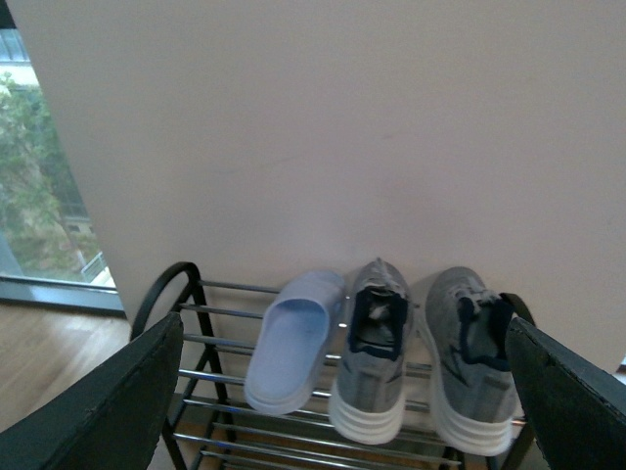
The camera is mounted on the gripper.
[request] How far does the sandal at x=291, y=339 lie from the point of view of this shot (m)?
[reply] The sandal at x=291, y=339 has a depth from the camera of 0.502 metres.
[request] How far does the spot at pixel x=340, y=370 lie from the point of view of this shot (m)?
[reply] The spot at pixel x=340, y=370 has a depth from the camera of 0.429 metres.
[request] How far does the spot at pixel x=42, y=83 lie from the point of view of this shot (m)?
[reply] The spot at pixel x=42, y=83 has a depth from the camera of 0.534 metres.
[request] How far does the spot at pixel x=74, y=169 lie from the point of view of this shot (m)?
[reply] The spot at pixel x=74, y=169 has a depth from the camera of 0.599 metres.
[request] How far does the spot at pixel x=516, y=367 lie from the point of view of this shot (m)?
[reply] The spot at pixel x=516, y=367 has a depth from the camera of 0.094 metres.
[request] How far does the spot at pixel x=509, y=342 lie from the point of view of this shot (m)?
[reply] The spot at pixel x=509, y=342 has a depth from the camera of 0.099 metres.
